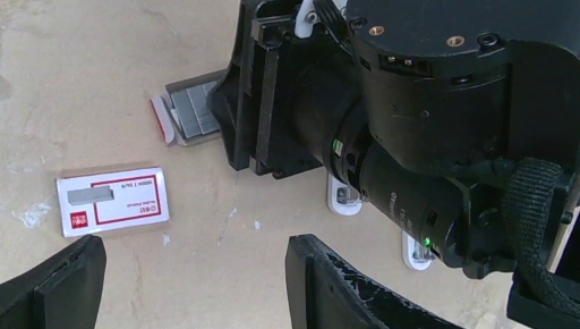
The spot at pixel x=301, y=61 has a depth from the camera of 24 cm.
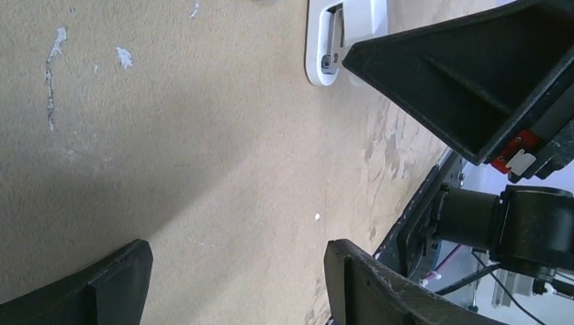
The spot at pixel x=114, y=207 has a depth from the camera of 13 cm.
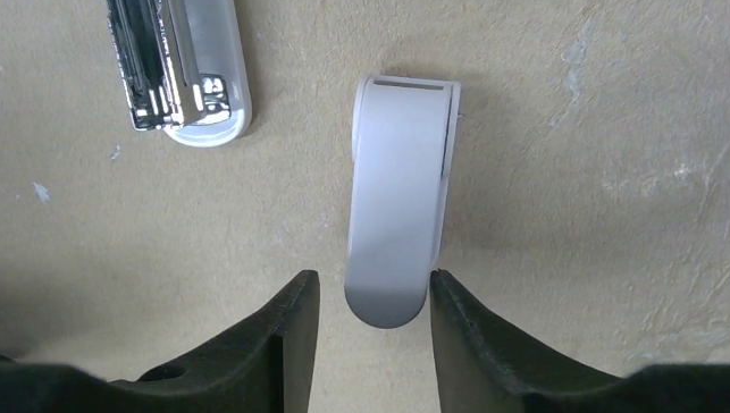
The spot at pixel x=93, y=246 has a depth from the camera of 19 cm.
